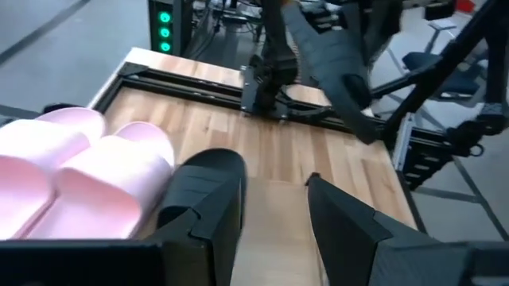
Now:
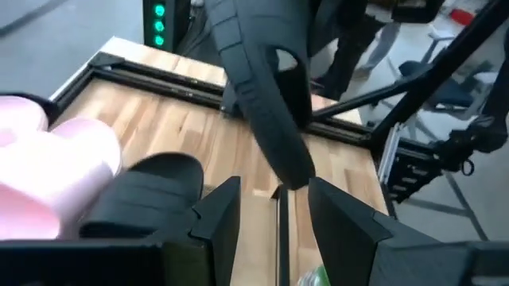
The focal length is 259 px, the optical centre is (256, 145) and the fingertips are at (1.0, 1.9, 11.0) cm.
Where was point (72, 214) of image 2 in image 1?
[149, 200]
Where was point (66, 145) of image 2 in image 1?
[131, 146]
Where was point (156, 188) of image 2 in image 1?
[211, 179]
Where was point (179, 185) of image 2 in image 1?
[229, 175]
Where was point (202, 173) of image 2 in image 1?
[243, 165]
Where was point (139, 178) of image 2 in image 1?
[193, 171]
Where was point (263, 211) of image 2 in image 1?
[298, 197]
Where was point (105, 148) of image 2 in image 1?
[160, 146]
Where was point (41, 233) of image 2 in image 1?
[125, 217]
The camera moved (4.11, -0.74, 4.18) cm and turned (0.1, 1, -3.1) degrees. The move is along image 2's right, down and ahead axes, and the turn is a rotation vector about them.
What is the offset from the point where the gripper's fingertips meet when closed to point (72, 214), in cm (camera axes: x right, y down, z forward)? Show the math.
Match in image 1: (149, 200)
Lens distortion: small
With the camera's turn undone = (149, 200) rotated by (-0.1, -1, 3.1) degrees = (141, 195)
Disparity in x = 141 − 72 = 69 px
Pixels from centre = 141 − 256 = -115 px
Depth = (focal length × move right − pixels from centre × move ahead) / disparity = (259 × 4.11 − (-115) × 4.18) / 69 = (1064.49 − (-480.7)) / 69 = 1545.19 / 69 = 22.4 cm
Right of the camera ≈ -16.2 cm
Down from the camera ≈ 6.0 cm
Offset = (right, down, depth) − fingertips = (-16.2, 6.0, 22.4) − (1.0, 1.9, 11.0) = (-17.2, 4.1, 11.4) cm
Between the fingers? no
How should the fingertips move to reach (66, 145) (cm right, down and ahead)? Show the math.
Match in image 1: (131, 146)
Lens distortion: small
With the camera's turn undone = (131, 146) rotated by (-0.1, -1, 3.1) degrees = (126, 140)
Disparity in x = 126 − 66 = 60 px
Pixels from centre = 126 − 256 = -130 px
Depth = (focal length × move right − pixels from centre × move ahead) / disparity = (259 × 4.11 − (-130) × 4.18) / 60 = (1064.49 − (-543.4)) / 60 = 1607.89 / 60 = 26.8 cm
Right of the camera ≈ -20.0 cm
Down from the camera ≈ 0.0 cm
Offset = (right, down, depth) − fingertips = (-20.0, 0.0, 26.8) − (1.0, 1.9, 11.0) = (-21.0, -1.9, 15.8) cm
Between the fingers? no
